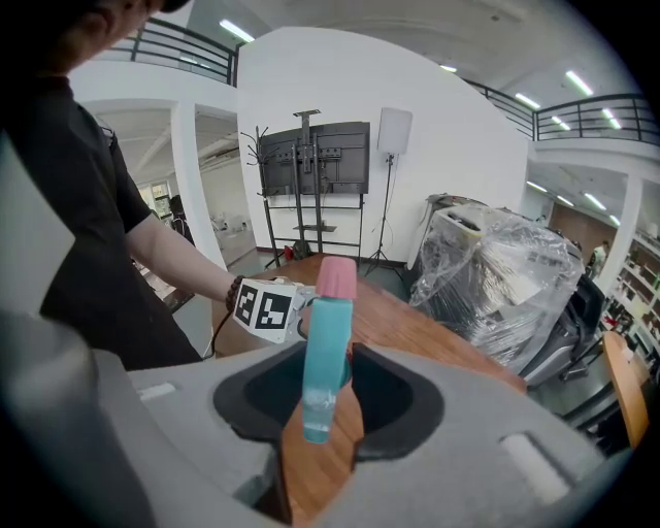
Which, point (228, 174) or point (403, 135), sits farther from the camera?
point (228, 174)

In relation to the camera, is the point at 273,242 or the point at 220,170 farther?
the point at 220,170

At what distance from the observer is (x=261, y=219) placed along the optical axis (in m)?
2.13

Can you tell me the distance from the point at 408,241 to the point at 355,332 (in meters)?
1.55

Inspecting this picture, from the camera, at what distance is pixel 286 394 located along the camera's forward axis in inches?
2.85

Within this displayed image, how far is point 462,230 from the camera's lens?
16.20 inches

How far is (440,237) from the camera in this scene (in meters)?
0.56

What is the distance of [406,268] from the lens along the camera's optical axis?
1.64m

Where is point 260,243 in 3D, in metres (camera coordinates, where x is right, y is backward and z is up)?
(-1.144, -2.369, 0.335)

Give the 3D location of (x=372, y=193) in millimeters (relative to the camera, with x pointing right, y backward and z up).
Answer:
(417, -1469, 722)

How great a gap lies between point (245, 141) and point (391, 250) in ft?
7.80

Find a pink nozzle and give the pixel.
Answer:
(336, 275)

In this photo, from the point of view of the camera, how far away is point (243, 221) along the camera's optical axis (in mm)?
3599

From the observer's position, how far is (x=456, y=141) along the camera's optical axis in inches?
41.14

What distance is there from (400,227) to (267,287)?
1.69m

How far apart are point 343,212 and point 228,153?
3617 millimetres

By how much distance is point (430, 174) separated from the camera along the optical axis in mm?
1262

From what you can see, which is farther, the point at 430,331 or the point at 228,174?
the point at 228,174
